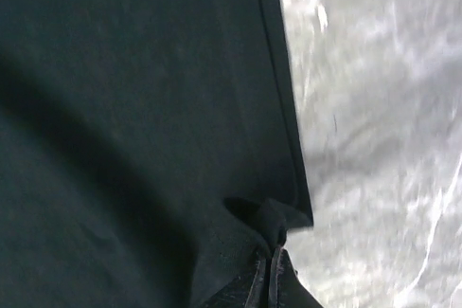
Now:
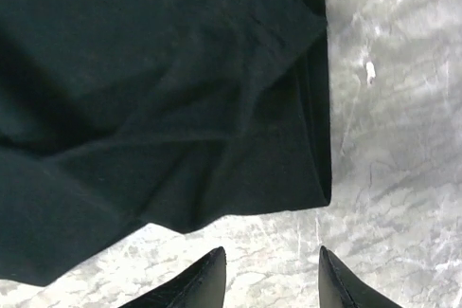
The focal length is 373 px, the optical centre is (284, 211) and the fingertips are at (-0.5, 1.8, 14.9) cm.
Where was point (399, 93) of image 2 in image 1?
[352, 35]
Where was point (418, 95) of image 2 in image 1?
[370, 35]
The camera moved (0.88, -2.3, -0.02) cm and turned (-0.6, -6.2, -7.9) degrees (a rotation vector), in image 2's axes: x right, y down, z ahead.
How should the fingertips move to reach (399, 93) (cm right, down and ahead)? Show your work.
In image 1: (352, 35)
Lens distortion: small
With the camera's turn undone = (352, 35) rotated by (0.6, 6.2, 7.9) degrees = (420, 39)
Parallax in y = 39 - 93 = -54 px
Pixels from centre = 39 - 211 = -172 px
Depth = (focal length * move down - pixels from centre * move ahead) / parallax = (373 * (-2.3) - (-172) * (-0.02)) / (-54) = (-857.9 - 3.44) / (-54) = -861.34 / (-54) = 16.0 cm
Right of the camera = (x - centre x) * depth / focal length = (399 - 284) * 16.0 / 373 = 4.9 cm
Down from the camera = (y - centre y) * depth / focal length = (93 - 211) * 16.0 / 373 = -5.1 cm
From the fingertips = (right, down, depth) - fingertips = (4.9, -5.1, 16.0) - (-0.5, 1.8, 14.9) = (5.4, -6.9, 1.1) cm
Would the fingertips close on that exact spot? no
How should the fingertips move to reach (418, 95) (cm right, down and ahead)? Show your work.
In image 1: (370, 35)
Lens distortion: small
With the camera's turn undone = (370, 35) rotated by (0.6, 6.2, 7.9) degrees = (439, 41)
Parallax in y = 41 - 95 = -54 px
Pixels from centre = 41 - 211 = -170 px
Depth = (focal length * move down - pixels from centre * move ahead) / parallax = (373 * (-2.3) - (-170) * (-0.02)) / (-54) = (-857.9 - 3.4) / (-54) = -861.3 / (-54) = 15.9 cm
Right of the camera = (x - centre x) * depth / focal length = (418 - 284) * 15.9 / 373 = 5.7 cm
Down from the camera = (y - centre y) * depth / focal length = (95 - 211) * 15.9 / 373 = -4.9 cm
From the fingertips = (right, down, depth) - fingertips = (5.7, -4.9, 15.9) - (-0.5, 1.8, 14.9) = (6.2, -6.7, 1.0) cm
Would the fingertips close on that exact spot? no
